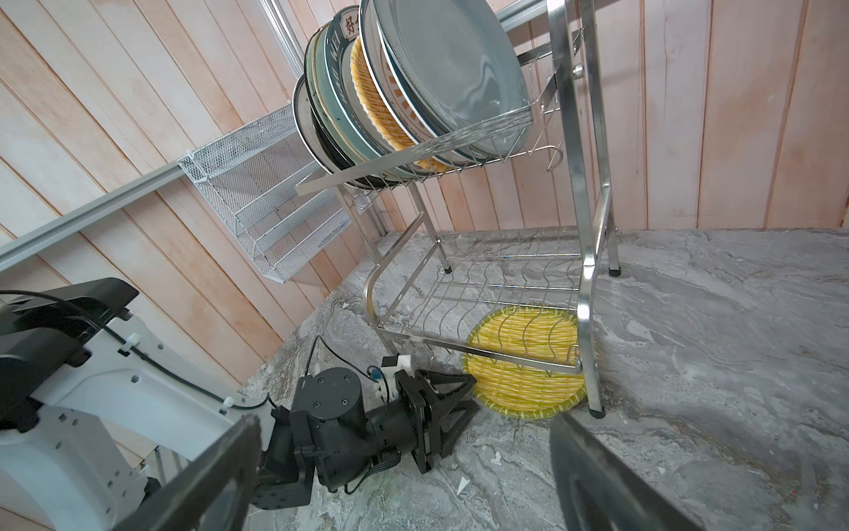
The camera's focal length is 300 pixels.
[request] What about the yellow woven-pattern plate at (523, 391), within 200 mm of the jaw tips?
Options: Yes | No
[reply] No
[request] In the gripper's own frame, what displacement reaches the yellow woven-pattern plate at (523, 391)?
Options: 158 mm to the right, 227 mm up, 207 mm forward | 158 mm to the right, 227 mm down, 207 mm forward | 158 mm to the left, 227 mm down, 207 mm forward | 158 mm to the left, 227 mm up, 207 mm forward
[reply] 158 mm to the right, 227 mm down, 207 mm forward
